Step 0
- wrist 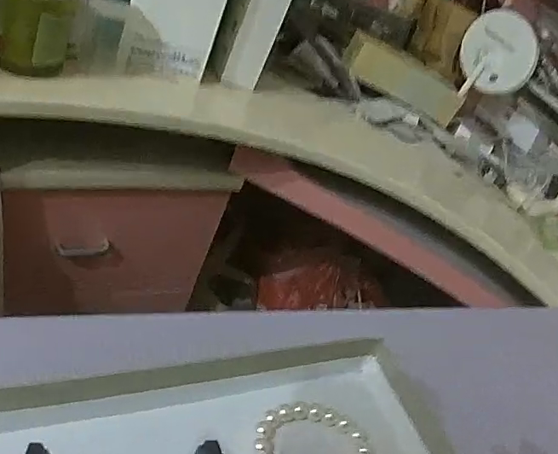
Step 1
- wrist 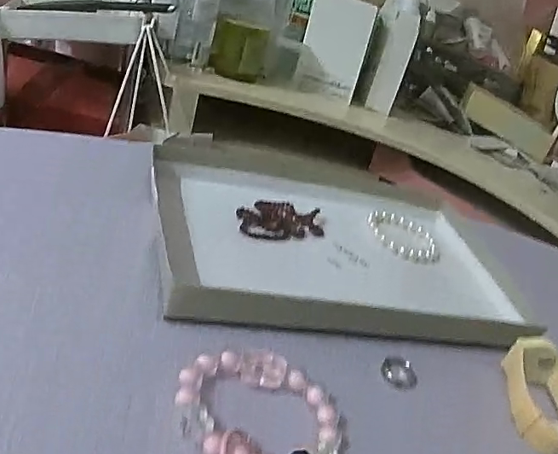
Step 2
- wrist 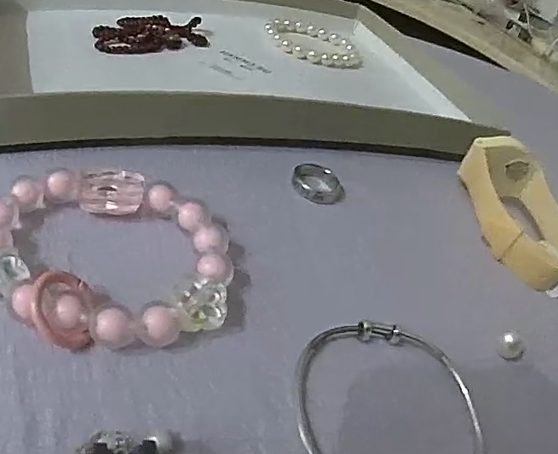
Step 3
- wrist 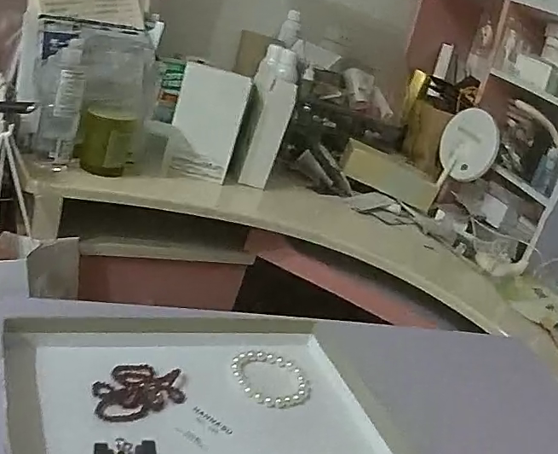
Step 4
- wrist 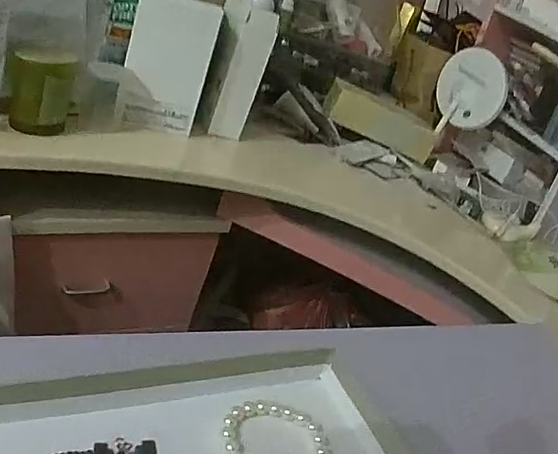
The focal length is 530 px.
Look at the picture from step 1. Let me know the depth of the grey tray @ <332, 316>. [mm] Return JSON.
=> {"value_mm": 309}
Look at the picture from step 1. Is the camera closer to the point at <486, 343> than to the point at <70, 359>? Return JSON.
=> {"value": false}
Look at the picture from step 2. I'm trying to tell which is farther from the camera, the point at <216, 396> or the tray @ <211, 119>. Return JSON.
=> {"value": "tray @ <211, 119>"}
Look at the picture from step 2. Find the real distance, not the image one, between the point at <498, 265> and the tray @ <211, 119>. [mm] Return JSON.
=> {"value_mm": 151}
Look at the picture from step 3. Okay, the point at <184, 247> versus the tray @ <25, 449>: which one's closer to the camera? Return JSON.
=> {"value": "tray @ <25, 449>"}
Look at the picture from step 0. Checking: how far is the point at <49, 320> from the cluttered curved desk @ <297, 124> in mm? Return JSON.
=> {"value_mm": 477}
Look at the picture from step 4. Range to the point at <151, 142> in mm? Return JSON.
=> {"value_mm": 669}
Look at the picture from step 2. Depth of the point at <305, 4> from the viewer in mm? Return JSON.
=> {"value_mm": 411}
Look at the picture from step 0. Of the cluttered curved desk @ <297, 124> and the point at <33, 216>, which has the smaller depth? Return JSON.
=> {"value": "point at <33, 216>"}
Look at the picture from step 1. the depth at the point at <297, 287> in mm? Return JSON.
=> {"value_mm": 352}
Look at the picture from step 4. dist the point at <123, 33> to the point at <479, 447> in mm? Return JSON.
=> {"value_mm": 614}
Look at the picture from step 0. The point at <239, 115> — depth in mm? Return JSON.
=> {"value_mm": 614}
